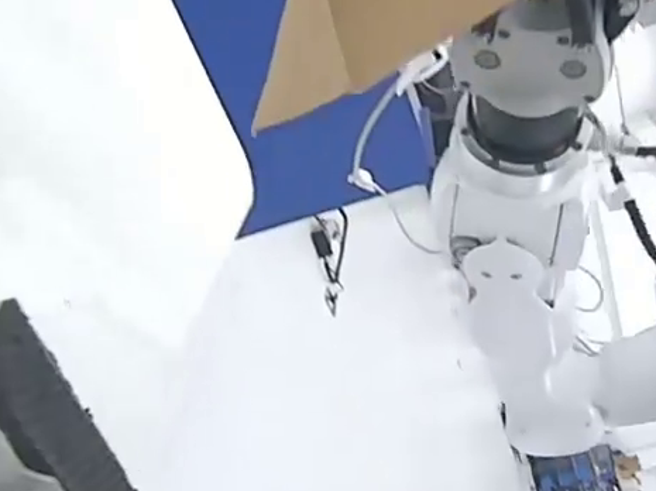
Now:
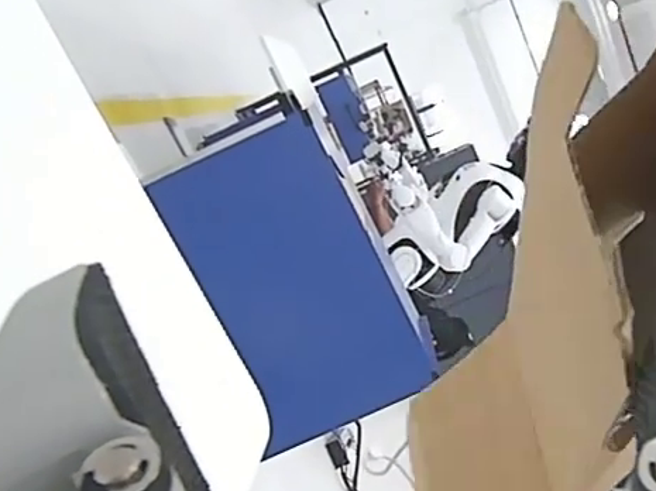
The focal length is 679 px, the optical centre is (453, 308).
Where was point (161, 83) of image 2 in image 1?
out of view
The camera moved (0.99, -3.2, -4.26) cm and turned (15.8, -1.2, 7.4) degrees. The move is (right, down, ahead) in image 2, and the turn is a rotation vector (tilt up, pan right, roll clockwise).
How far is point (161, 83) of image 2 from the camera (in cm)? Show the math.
In image 1: out of view, so can't triangulate
Depth ~ 313.4 cm
